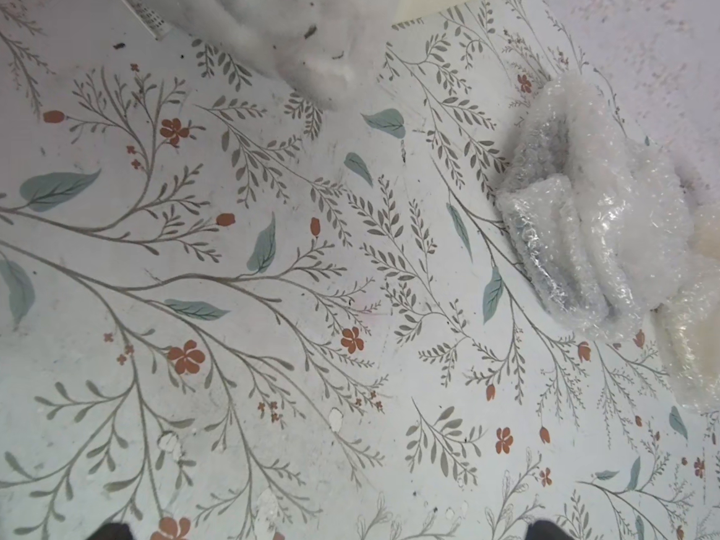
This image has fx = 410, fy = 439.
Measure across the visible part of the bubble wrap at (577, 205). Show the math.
Physical span ≈ 15.5 cm
Edges: (517, 148), (671, 294)
Span in the image = √((671 - 517)² + (294 - 148)²) = 212 px
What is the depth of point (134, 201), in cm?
19.1
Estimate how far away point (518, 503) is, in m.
0.258
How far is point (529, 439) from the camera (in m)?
0.267
